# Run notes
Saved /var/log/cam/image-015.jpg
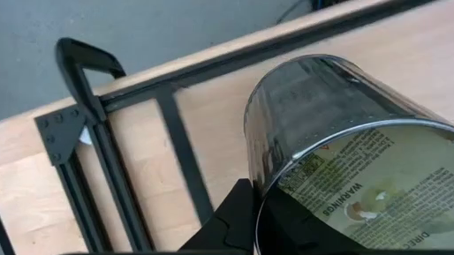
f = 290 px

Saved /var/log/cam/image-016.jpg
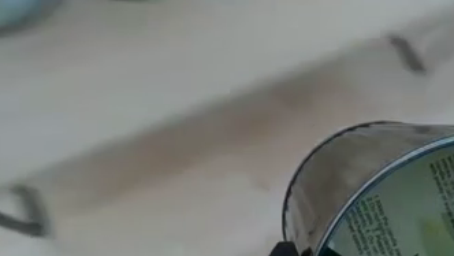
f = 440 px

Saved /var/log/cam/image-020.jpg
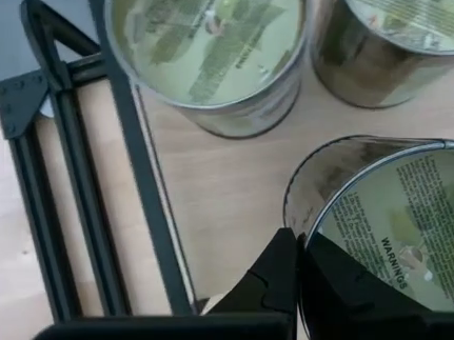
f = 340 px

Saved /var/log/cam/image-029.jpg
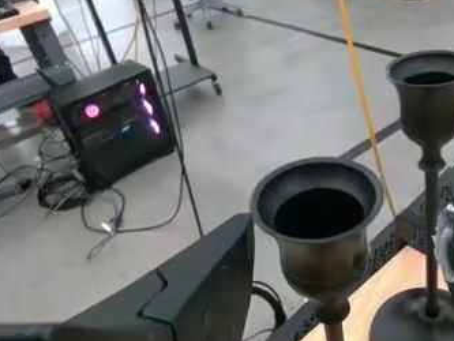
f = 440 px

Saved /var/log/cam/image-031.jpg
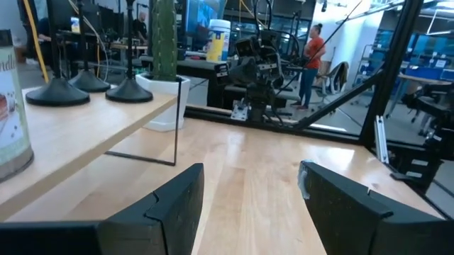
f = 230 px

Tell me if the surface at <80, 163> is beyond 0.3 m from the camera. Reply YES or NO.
NO
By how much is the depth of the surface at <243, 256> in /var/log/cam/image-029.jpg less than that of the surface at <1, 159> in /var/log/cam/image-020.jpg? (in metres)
0.304 m
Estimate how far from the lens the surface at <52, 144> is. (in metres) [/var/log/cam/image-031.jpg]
About 0.186 m
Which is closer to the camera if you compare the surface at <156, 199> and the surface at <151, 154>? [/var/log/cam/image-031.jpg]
The surface at <156, 199>
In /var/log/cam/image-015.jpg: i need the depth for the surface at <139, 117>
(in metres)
About 0.342 m
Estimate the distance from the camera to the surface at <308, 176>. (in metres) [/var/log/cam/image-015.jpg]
About 0.113 m
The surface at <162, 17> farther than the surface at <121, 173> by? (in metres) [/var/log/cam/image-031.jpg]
About 0.148 m
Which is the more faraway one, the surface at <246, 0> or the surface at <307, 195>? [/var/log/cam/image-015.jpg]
The surface at <246, 0>
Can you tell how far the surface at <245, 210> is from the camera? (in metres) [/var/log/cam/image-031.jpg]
About 0.368 m
